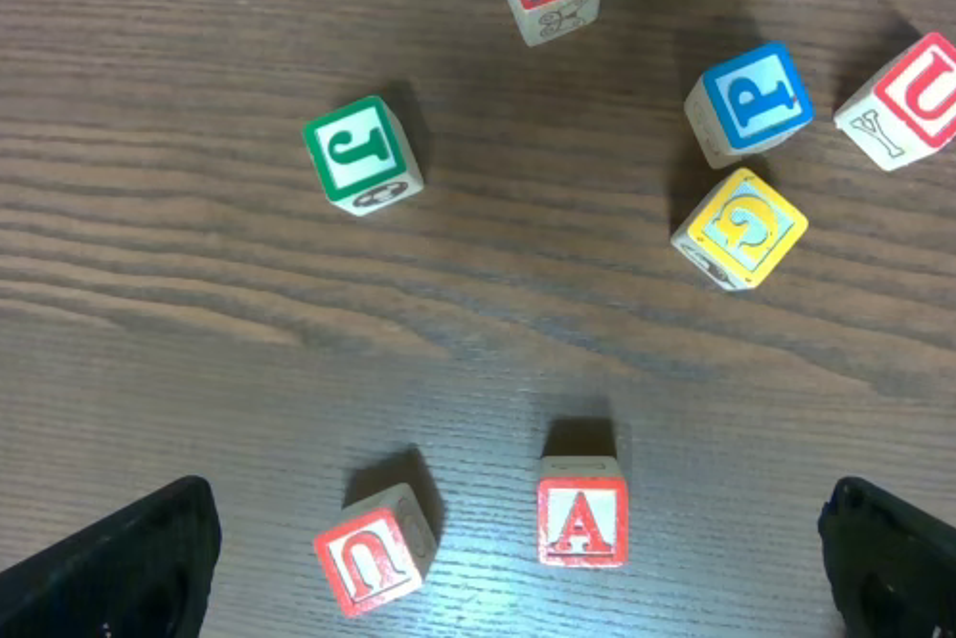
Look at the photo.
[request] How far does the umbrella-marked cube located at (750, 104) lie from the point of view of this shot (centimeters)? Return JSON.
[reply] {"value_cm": 20.8}
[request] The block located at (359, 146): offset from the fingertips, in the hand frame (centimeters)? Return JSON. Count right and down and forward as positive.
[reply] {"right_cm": -5.3, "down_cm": -2.3, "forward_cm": 14.4}
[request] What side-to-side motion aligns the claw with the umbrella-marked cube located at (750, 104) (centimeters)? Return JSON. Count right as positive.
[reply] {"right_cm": 7.9}
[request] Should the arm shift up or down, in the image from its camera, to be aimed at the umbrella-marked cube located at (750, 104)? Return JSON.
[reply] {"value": "up"}
